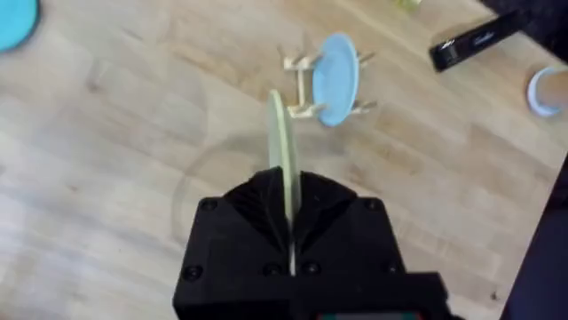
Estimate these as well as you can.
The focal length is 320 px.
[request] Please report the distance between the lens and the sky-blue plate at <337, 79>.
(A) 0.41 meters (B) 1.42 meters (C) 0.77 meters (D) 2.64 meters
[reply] (A)
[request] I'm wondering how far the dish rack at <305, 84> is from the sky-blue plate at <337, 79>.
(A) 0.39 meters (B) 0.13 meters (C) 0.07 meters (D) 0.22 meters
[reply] (C)
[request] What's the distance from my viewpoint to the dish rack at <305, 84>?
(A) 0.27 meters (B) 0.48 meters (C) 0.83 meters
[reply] (B)
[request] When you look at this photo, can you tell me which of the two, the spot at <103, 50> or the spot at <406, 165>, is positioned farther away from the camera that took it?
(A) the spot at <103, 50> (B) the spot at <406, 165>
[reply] (B)
